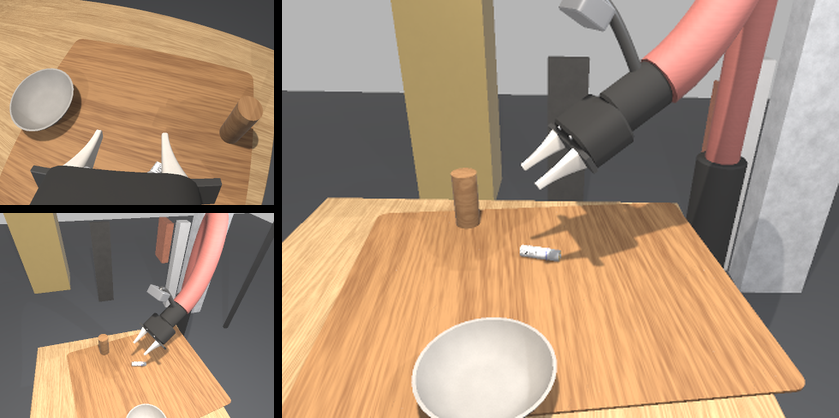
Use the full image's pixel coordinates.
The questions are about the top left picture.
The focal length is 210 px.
How much extra distance from the camera does the bowl near (x=41, y=99) have compared with the cylinder near (x=241, y=119)? [m]
=> 0.111 metres
What distance separates pixel (x=153, y=165) from the camera? [m]
=> 0.266 metres
how far away is pixel (x=192, y=5) from the camera in this shot
[m]
=> 1.948 metres
From the camera's viewpoint, is pixel (x=69, y=28) closer in than pixel (x=88, y=112)?
=> no
How far back from the lens is pixel (x=193, y=161)? [m]
=> 0.264 metres
